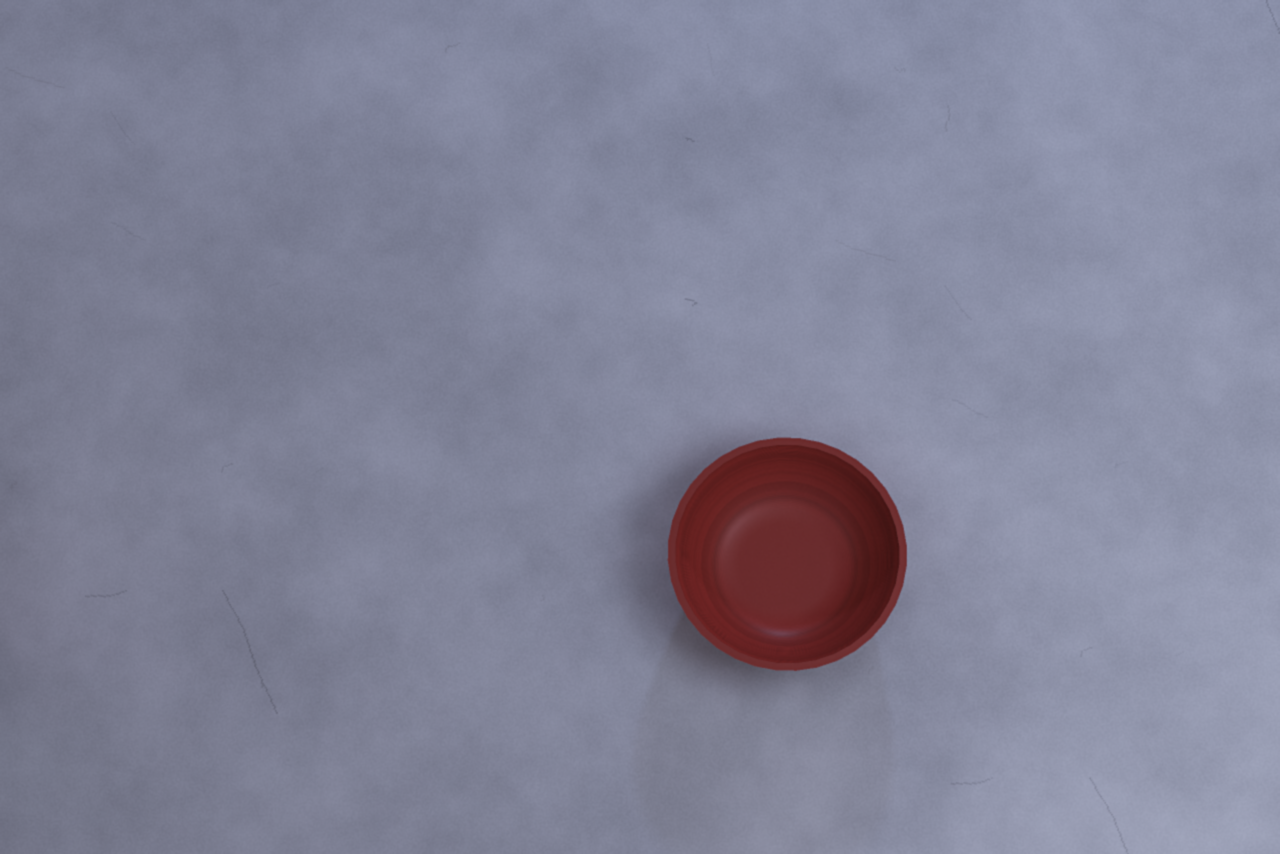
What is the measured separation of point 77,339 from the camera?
1.451 meters

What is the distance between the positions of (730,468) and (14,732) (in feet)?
0.992

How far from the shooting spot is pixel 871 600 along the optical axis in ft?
4.615

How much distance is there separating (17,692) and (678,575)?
0.876 ft

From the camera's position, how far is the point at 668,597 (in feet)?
4.668

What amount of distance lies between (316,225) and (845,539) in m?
0.254

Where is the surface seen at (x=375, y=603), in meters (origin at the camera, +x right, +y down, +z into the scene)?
(-0.106, 0.071, 1.422)

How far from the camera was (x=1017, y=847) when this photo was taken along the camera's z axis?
54.98 inches

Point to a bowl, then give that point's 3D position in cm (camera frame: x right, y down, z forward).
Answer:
[787, 554], at (5.9, 5.1, 142.3)

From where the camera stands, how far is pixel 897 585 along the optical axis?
4.576ft

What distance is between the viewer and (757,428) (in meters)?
1.441

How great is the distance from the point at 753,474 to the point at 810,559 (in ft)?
0.135

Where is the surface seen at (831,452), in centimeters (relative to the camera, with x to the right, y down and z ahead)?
(7.6, 1.0, 140.9)

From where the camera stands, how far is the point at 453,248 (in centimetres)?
146.1

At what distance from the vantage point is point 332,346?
1.450 metres
